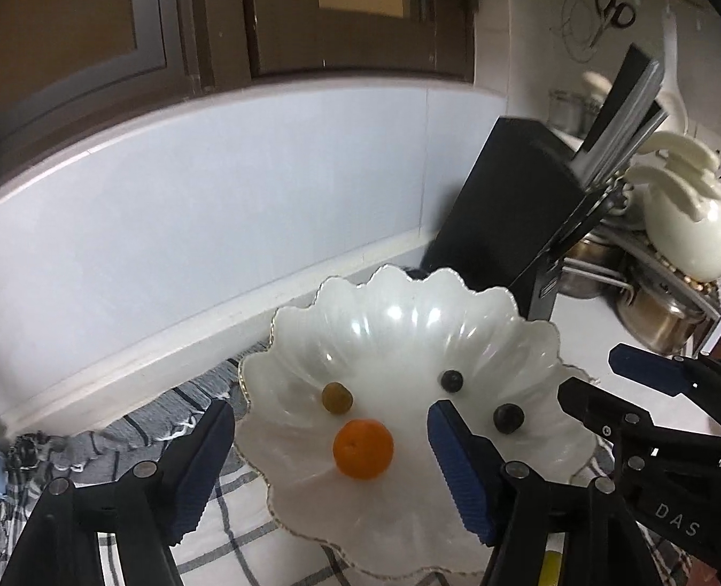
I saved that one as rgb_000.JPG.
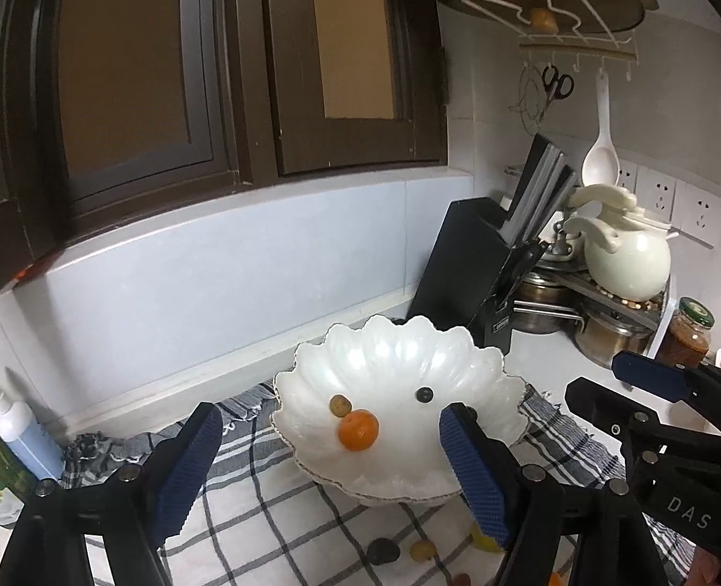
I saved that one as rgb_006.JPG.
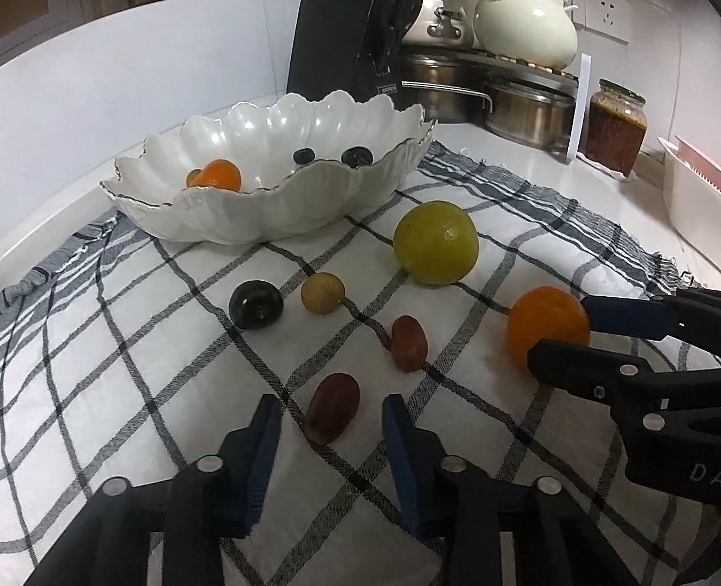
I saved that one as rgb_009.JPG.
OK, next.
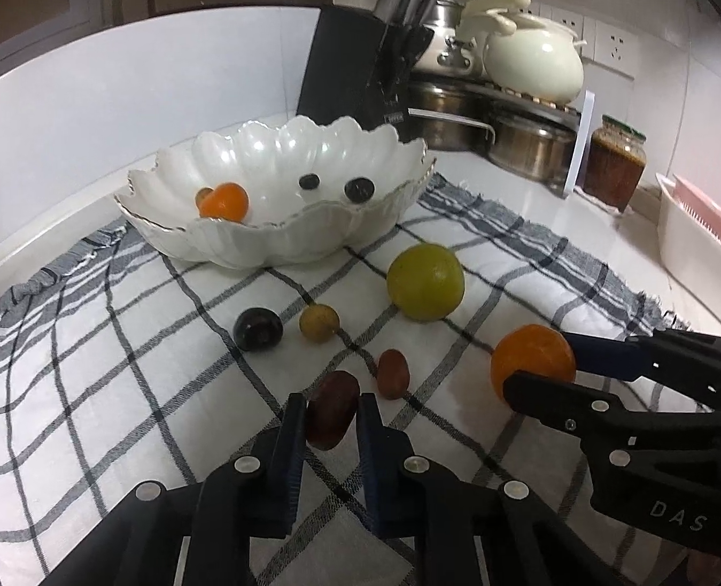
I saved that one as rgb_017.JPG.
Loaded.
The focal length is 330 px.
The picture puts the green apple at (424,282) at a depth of 19 centimetres.
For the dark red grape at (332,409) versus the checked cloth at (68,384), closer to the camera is the dark red grape.
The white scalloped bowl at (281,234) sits 18 centimetres from the camera.
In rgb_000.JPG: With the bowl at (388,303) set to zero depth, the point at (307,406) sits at -7 centimetres.
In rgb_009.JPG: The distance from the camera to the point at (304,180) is 16 centimetres.
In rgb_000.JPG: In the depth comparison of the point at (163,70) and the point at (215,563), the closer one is the point at (215,563).
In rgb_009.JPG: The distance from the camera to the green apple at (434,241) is 17 centimetres.
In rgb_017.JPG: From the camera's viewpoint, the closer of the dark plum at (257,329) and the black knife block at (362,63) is the dark plum.
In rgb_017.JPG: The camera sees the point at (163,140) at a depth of 33 centimetres.
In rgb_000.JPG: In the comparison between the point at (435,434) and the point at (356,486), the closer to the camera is the point at (435,434).
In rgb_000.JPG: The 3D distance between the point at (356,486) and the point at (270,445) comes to 7 centimetres.
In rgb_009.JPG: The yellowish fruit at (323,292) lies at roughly 17 centimetres from the camera.
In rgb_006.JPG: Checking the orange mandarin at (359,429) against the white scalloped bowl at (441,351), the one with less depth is the orange mandarin.
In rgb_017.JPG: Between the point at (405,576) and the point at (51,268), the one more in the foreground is the point at (405,576).
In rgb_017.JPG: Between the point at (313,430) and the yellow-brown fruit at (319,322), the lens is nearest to the point at (313,430).
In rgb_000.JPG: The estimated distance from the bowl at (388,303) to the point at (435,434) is 23 centimetres.
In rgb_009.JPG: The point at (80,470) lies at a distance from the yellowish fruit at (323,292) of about 16 centimetres.
